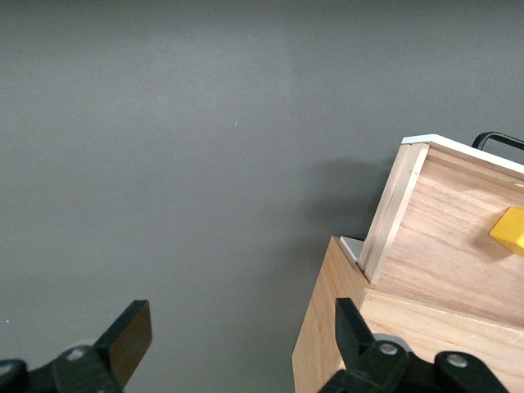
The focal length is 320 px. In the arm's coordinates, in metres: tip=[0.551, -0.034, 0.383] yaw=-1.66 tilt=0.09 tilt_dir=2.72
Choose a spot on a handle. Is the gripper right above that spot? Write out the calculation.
Handle: at (499, 137)
Going straight down, the gripper lands at: (265, 196)
Offset right in the picture ≈ 0.297 m
Offset up in the picture ≈ 0.092 m
Picture right, in the arm's axes = (cos(yaw), sin(yaw)) = (cos(-1.66), sin(-1.66)) = (-0.089, -0.996)
Picture up, in the arm's axes = (-sin(yaw), cos(yaw)) = (0.996, -0.089)
Move = offset right × picture right + offset up × picture up = 0.297 × (-0.089, -0.996) + 0.092 × (0.996, -0.089) = (0.065, -0.304) m
New position = tip + move = (0.551, -0.034) + (0.065, -0.304) = (0.616, -0.338) m
Distance to move = √(0.065² + (-0.304)²) = 0.311 m
Lined up (within 0.02 m)? 0.311 ≥ 0.02, so no
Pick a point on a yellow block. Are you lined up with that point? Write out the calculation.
Yellow block: at (508, 231)
Going straight down, the gripper lands at: (265, 196)
Offset right in the picture ≈ 0.318 m
Offset up in the picture ≈ -0.029 m
Picture right, in the arm's axes = (cos(yaw), sin(yaw)) = (cos(-1.66), sin(-1.66)) = (-0.089, -0.996)
Picture up, in the arm's axes = (-sin(yaw), cos(yaw)) = (0.996, -0.089)
Move = offset right × picture right + offset up × picture up = 0.318 × (-0.089, -0.996) + (-0.029) × (0.996, -0.089) = (-0.057, -0.314) m
New position = tip + move = (0.551, -0.034) + (-0.057, -0.314) = (0.494, -0.348) m
Distance to move = √((-0.057)² + (-0.314)²) = 0.319 m
Lined up (within 0.02 m)? 0.319 ≥ 0.02, so no
